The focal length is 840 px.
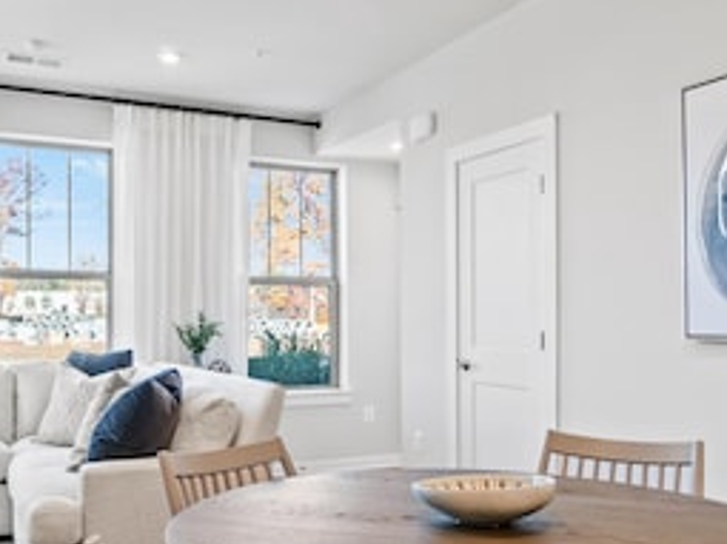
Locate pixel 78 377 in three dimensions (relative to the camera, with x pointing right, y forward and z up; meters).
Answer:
(-1.61, 4.66, -0.60)

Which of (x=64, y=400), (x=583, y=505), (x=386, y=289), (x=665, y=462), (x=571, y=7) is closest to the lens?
(x=583, y=505)

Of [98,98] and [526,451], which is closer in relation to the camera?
[526,451]

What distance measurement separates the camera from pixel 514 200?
4137mm

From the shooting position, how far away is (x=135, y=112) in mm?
5668

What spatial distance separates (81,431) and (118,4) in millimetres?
2045

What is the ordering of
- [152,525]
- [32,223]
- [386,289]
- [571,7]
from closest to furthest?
[152,525], [571,7], [32,223], [386,289]

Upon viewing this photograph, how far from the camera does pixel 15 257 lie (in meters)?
5.44

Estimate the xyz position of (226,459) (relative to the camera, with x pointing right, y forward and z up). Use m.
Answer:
(-0.36, 2.17, -0.50)

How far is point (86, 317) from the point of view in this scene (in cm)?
560

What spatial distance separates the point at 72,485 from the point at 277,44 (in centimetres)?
263

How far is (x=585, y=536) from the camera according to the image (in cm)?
147

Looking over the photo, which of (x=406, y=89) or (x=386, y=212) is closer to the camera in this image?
(x=406, y=89)

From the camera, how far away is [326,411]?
20.3 feet

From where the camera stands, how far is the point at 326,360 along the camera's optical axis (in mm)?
6388

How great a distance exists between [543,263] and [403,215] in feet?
4.62

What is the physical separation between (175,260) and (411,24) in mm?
2311

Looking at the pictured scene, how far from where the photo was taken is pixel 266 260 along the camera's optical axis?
626cm

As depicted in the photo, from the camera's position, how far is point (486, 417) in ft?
14.1

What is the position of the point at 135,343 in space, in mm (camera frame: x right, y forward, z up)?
(-1524, 5549, -488)

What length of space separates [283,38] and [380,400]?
9.58 ft

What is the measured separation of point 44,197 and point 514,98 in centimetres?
320
